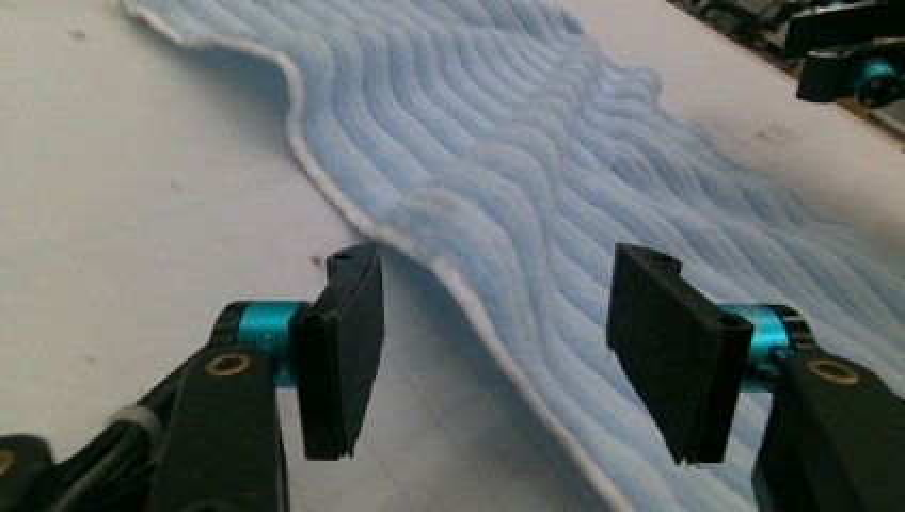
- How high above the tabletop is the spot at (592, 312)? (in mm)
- Its height is 0 mm.
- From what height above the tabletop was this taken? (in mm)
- It's 127 mm up.
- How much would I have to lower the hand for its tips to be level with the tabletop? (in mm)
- The drop is 42 mm.
